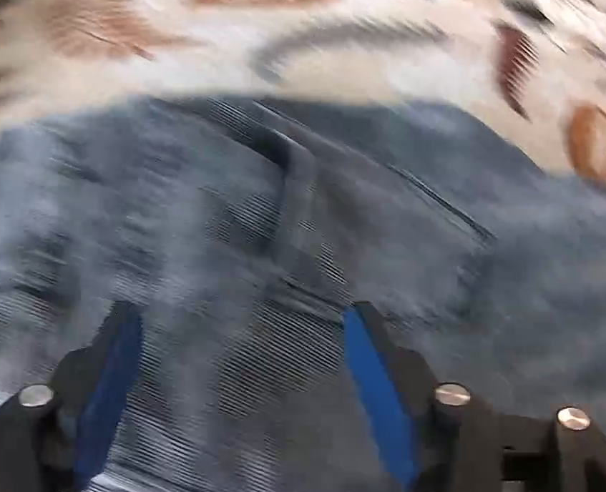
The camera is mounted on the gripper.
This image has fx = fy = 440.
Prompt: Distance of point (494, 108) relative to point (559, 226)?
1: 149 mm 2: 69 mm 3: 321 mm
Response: 1

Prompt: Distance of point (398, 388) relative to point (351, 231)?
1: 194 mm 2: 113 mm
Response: 2

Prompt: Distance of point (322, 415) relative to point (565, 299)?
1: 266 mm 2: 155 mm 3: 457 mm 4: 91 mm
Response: 2

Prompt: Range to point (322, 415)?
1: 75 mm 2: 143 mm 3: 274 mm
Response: 2

